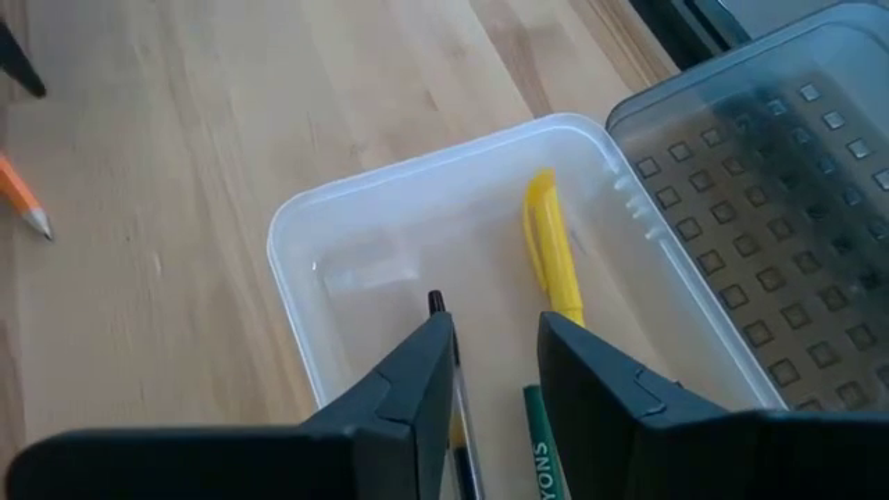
Q: Which one, the ribbed grey lid at pixel (778,181) or the yellow marker at pixel (553,253), is farther from the gripper's fingertips?
A: the ribbed grey lid
Q: Which horizontal direction in the frame leads the thin dark-tipped pen at pixel (464,422) to the ribbed grey lid at pixel (778,181)?
A: right
Q: Relative to the photo, should the thin dark-tipped pen at pixel (464,422) be pushed down or up so it arrives at the ribbed grey lid at pixel (778,181)?
A: up
